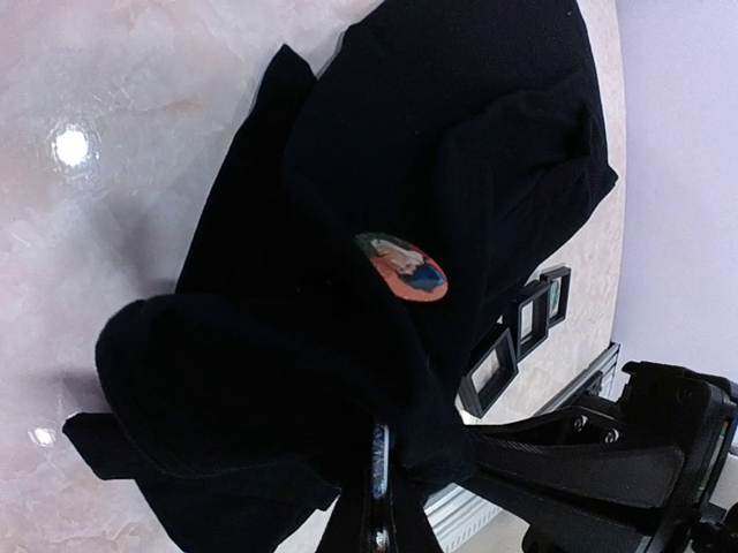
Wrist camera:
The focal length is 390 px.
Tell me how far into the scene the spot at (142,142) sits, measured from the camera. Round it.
approximately 17 cm
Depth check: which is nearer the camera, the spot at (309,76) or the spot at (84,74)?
the spot at (84,74)
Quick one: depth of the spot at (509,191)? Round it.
approximately 34 cm
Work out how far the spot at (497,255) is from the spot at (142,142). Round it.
approximately 29 cm
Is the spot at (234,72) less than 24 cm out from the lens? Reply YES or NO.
YES
